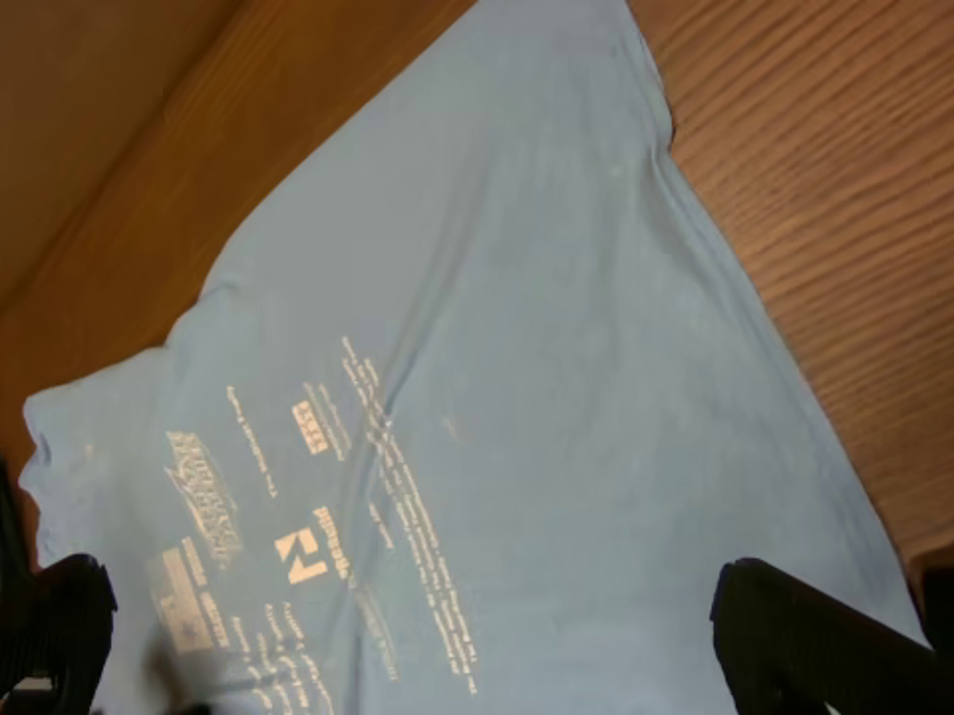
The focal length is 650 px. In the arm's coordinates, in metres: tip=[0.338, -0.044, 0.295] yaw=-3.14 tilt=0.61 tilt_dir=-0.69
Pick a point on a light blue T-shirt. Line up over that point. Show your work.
Light blue T-shirt: pixel (414, 489)
Spot straight below the gripper: (674, 393)
Gap right in the picture ≈ -0.168 m
Gap up in the picture ≈ -0.077 m
Picture right, in the arm's axes = (cos(yaw), sin(yaw)) = (cos(-3.14), sin(-3.14)) = (-1.000, -0.002)
Picture up, in the arm's axes = (-sin(yaw), cos(yaw)) = (0.002, -1.000)
Move = gap right × picture right + gap up × picture up = -0.168 × (-1.000, -0.002) + (-0.077) × (0.002, -1.000) = (0.168, 0.077) m
New position = tip + move = (0.338, -0.044) + (0.168, 0.077) = (0.506, 0.033) m
Distance to move = √(0.168² + 0.077²) = 0.185 m
Lined up before moving (within 0.02 m)? 0.185 ≥ 0.02, so no
